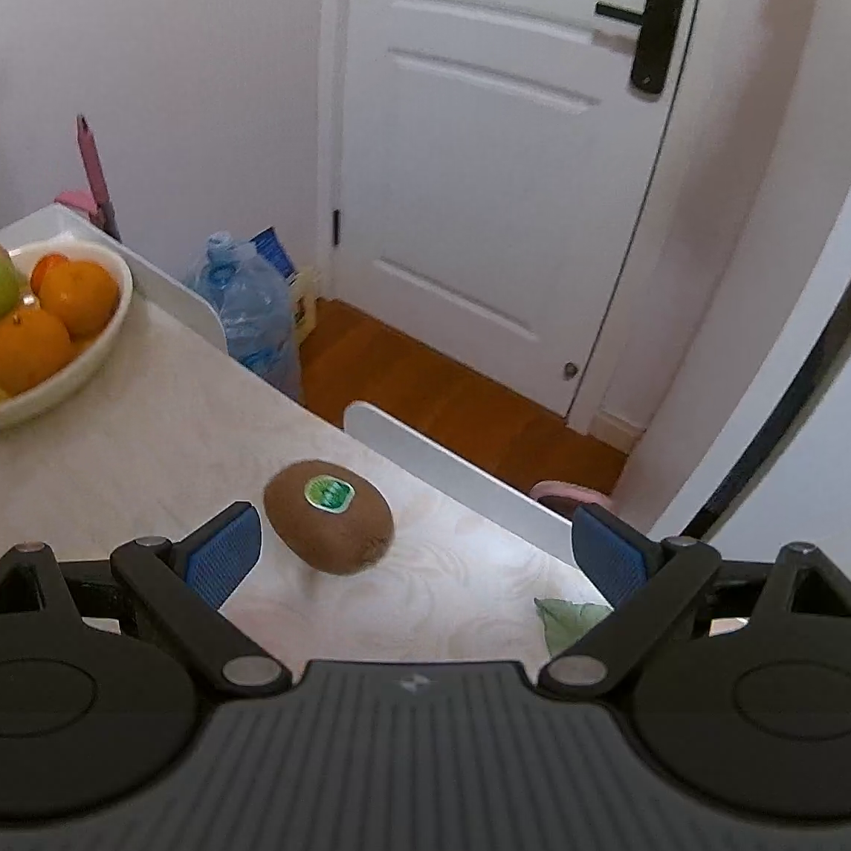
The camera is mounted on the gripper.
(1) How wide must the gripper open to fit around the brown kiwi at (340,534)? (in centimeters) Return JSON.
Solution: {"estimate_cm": 6.2}
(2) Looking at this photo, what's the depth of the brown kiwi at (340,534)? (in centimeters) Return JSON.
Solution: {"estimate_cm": 23.3}
